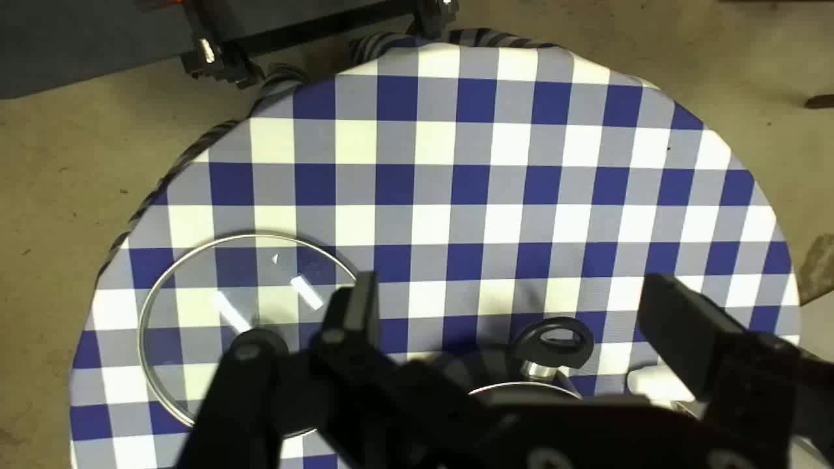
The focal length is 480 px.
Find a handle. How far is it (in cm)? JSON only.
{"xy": [545, 350], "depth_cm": 45.5}
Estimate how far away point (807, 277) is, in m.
1.591
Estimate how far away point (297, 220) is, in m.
0.492
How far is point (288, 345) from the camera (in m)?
0.528
